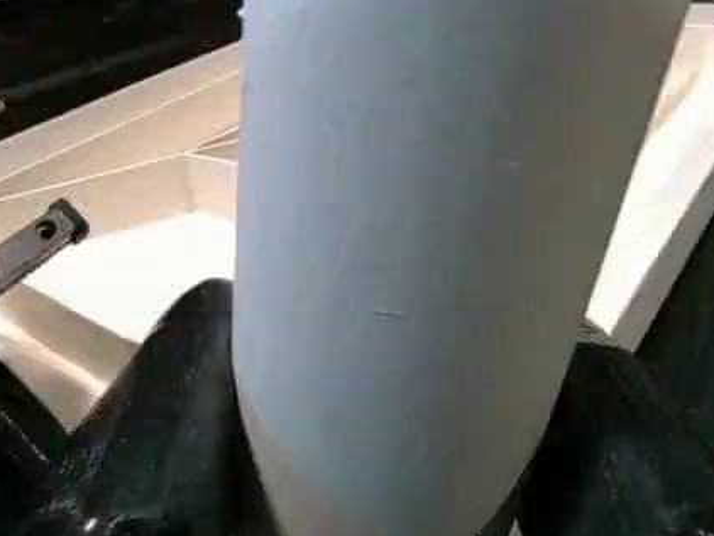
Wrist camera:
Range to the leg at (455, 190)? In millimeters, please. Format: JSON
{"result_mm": 51}
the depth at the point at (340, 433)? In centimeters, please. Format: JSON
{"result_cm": 6.3}
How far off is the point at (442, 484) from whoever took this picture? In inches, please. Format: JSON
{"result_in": 2.6}
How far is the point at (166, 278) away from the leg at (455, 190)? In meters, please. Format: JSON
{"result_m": 0.275}
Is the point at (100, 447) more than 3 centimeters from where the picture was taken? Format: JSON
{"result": true}
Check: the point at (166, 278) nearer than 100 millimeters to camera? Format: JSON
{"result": false}
